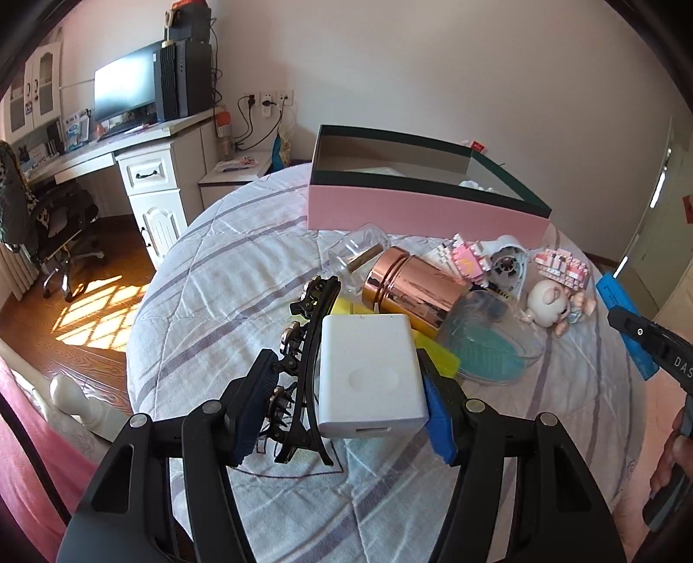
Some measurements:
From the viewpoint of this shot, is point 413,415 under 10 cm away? Yes.
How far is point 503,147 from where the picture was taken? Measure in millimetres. 1219
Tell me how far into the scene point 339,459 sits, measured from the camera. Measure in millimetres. 106
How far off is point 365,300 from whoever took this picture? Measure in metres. 0.155
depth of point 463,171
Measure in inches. 16.7
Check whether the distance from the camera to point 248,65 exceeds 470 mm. Yes.
